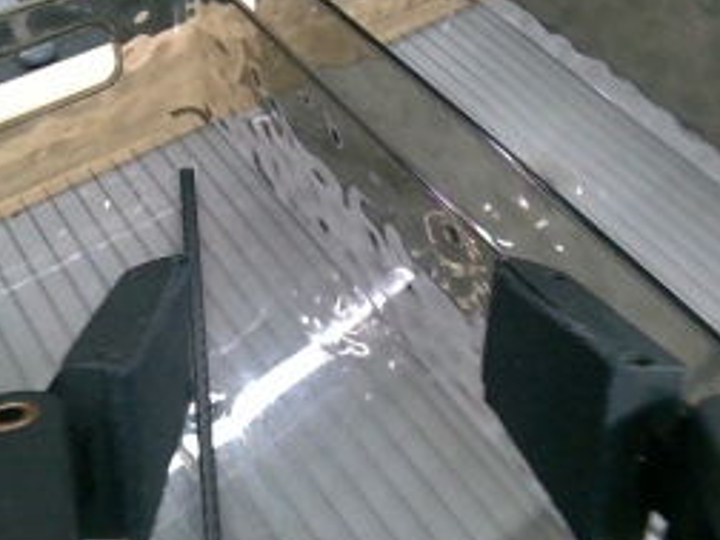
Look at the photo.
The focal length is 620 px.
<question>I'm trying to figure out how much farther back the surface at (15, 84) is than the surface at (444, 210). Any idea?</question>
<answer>1.5 inches.</answer>
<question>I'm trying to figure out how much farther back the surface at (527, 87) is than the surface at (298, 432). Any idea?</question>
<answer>4.5 inches.</answer>
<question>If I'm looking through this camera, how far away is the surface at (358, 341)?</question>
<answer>9.2 inches.</answer>
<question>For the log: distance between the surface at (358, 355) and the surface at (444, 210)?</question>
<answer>2.9 inches.</answer>
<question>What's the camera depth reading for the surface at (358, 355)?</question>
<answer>9.1 inches.</answer>
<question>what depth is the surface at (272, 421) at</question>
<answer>8.4 inches.</answer>
